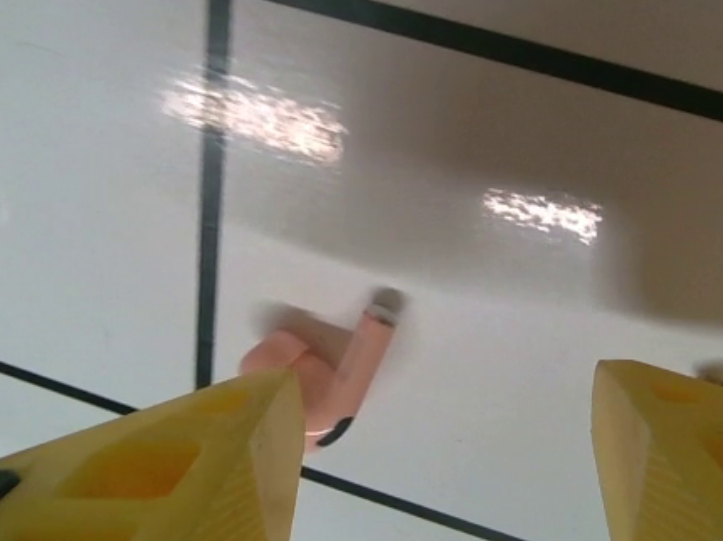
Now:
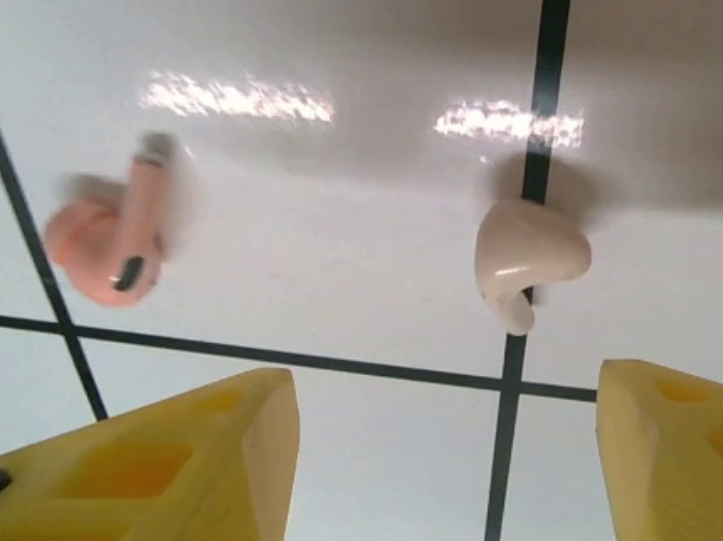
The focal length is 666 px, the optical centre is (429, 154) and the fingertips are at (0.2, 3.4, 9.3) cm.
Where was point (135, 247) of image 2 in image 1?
[349, 407]
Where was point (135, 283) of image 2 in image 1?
[336, 439]
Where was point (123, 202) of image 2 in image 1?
[344, 354]
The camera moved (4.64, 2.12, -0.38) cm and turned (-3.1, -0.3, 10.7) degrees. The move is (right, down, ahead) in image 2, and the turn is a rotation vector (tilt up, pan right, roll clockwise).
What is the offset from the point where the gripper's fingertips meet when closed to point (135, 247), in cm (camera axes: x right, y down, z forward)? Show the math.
In image 1: (349, 407)
Lens distortion: small
Corrected for the turn = (349, 407) rotated by (3.1, 0.3, -10.7) degrees = (398, 376)
Disparity in x = 398 - 135 = 263 px
Pixels from centre = 398 - 429 = -31 px
Depth = (focal length × move right - pixels from centre × move ahead) / disparity = (666 × 4.64 - (-31) × (-0.38)) / 263 = (3090.24 - 11.78) / 263 = 3078.46 / 263 = 11.7 cm
Right of the camera = (x - centre x) × depth / focal length = (135 - 429) × 11.7 / 666 = -5.2 cm
Down from the camera = (y - centre y) × depth / focal length = (247 - 154) × 11.7 / 666 = 1.6 cm
From the fingertips = (right, down, depth) - fingertips = (-5.2, 1.6, 11.7) - (0.2, 3.4, 9.3) = (-5.4, -1.8, 2.4) cm
Would the fingertips close on that exact spot? no
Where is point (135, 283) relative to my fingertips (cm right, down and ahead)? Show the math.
In image 1: (336, 439)
Lens distortion: small
Corrected for the turn = (336, 439) rotated by (3.1, 0.3, -10.7) degrees = (392, 409)
Disparity in x = 392 - 135 = 257 px
Pixels from centre = 392 - 429 = -37 px
Depth = (focal length × move right - pixels from centre × move ahead) / disparity = (666 × 4.64 - (-37) × (-0.38)) / 257 = (3090.24 - 14.06) / 257 = 3076.18 / 257 = 12.0 cm
Right of the camera = (x - centre x) × depth / focal length = (135 - 429) × 12.0 / 666 = -5.3 cm
Down from the camera = (y - centre y) × depth / focal length = (283 - 154) × 12.0 / 666 = 2.3 cm
From the fingertips = (right, down, depth) - fingertips = (-5.3, 2.3, 12.0) - (0.2, 3.4, 9.3) = (-5.5, -1.1, 2.7) cm
Would the fingertips close on that exact spot? no
